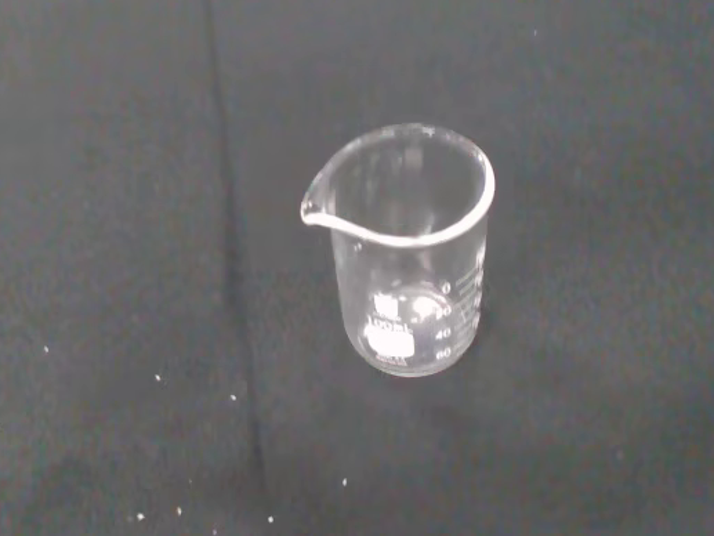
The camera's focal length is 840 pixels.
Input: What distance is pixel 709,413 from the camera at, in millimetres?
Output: Roughly 290 mm
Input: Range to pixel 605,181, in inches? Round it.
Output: Roughly 14 in
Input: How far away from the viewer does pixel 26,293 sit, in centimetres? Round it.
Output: Roughly 34 cm
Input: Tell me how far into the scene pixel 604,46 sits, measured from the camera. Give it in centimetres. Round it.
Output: Roughly 42 cm
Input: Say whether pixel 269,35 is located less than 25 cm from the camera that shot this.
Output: No
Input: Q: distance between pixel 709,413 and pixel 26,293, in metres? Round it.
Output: Roughly 0.26 m
